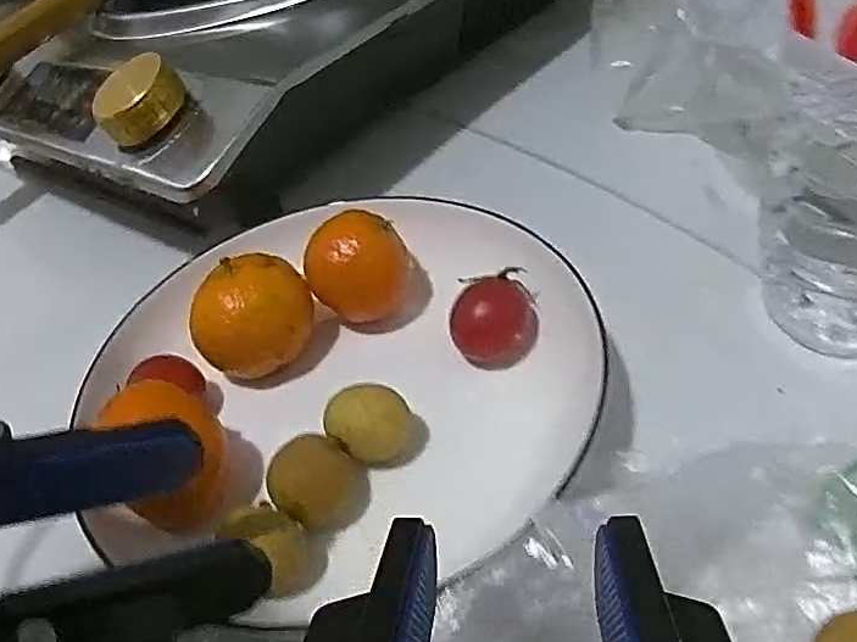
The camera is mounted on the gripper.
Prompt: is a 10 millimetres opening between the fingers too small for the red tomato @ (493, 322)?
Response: yes

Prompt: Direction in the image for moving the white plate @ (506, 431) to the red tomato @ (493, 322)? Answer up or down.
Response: up

